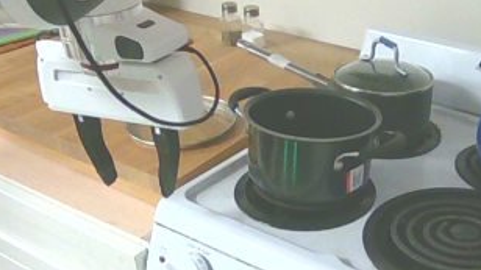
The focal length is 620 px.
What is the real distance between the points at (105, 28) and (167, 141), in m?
0.137
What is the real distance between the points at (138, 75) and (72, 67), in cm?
8.9
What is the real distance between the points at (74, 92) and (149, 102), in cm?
10.3
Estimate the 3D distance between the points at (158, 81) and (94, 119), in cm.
13.1
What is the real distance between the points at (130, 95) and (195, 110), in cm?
7.2
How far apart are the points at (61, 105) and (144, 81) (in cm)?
13.0
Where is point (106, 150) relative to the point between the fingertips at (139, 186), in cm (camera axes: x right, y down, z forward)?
-3.8, -4.3, -0.3
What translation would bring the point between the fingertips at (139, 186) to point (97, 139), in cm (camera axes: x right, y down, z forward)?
-4.3, -5.5, -1.9
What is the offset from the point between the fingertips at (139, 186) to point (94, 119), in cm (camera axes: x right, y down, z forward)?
-4.3, -7.8, -2.8
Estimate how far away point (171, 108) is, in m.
0.634
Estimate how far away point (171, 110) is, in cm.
63.5
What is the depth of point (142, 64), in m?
0.612
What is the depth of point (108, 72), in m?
0.648
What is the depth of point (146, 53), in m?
0.598
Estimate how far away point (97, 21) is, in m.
0.601
